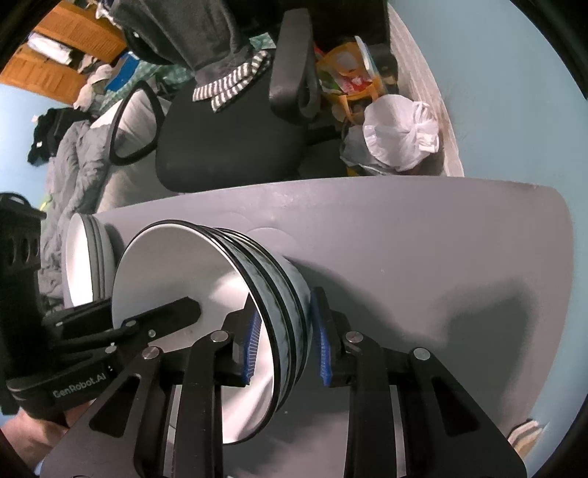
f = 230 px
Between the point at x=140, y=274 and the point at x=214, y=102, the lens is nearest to the point at x=140, y=274.
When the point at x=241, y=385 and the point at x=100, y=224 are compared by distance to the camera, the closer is the point at x=241, y=385.
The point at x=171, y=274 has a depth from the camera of 13.5 centimetres.
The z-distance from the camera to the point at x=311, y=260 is 15.7 centimetres.
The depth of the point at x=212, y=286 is 15.3 centimetres.
